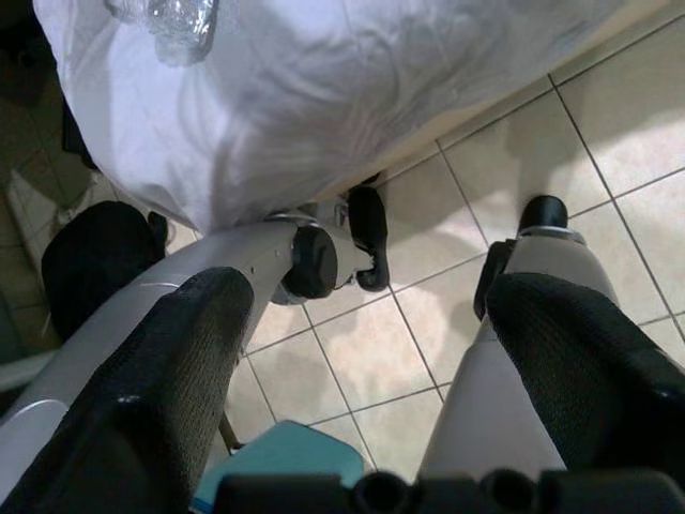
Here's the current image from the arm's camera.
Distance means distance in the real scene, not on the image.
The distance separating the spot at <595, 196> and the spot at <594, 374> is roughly 63.9 cm.
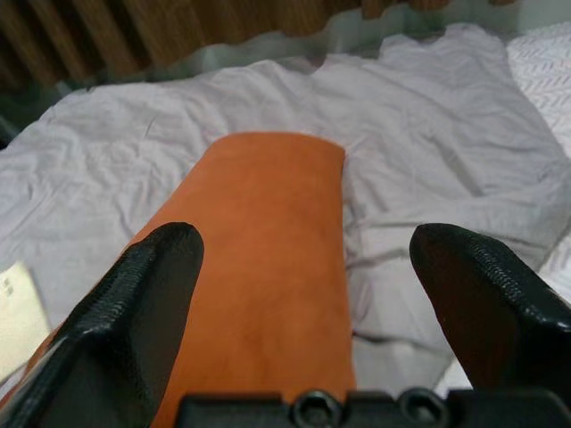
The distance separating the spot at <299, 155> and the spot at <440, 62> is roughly 49.8 cm.
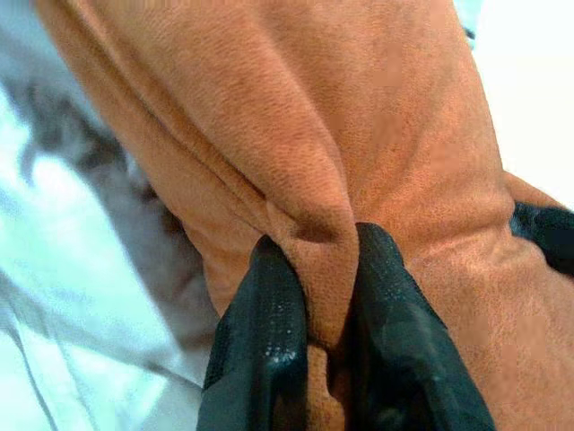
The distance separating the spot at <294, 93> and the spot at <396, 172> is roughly 4.6 cm.
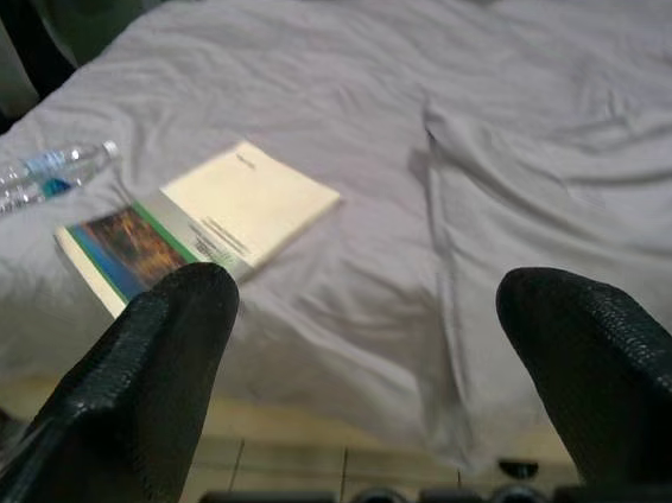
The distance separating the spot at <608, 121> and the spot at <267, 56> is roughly 64.6 cm.
